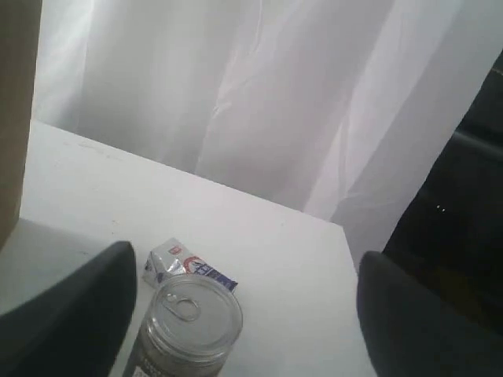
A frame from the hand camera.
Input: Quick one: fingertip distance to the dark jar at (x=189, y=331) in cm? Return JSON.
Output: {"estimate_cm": 19.4}
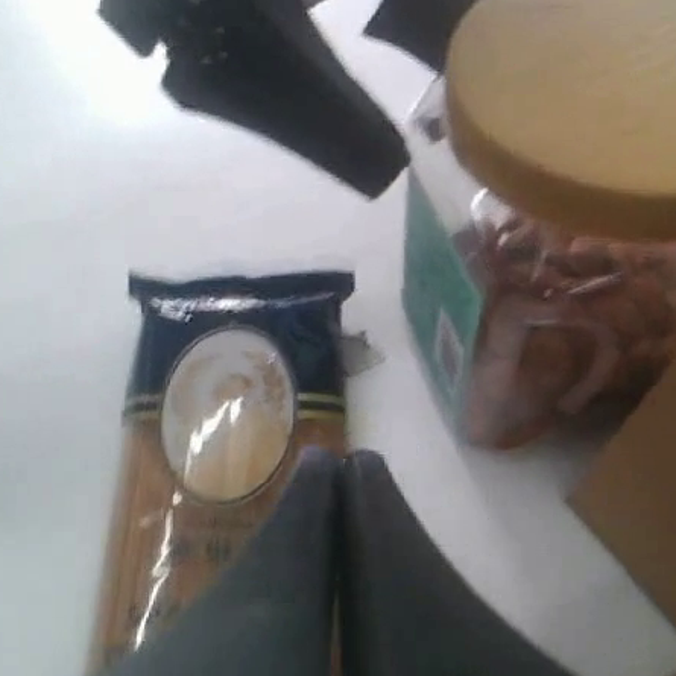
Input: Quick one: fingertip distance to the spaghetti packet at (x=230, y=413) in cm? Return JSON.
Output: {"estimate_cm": 17.0}
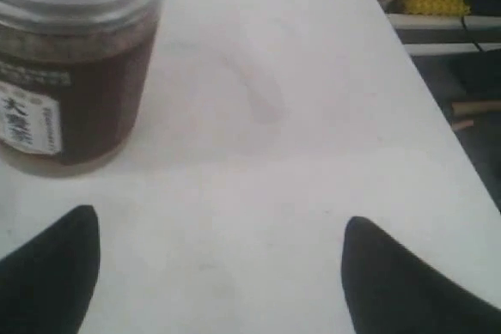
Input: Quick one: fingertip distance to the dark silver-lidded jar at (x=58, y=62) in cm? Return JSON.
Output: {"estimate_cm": 7.6}
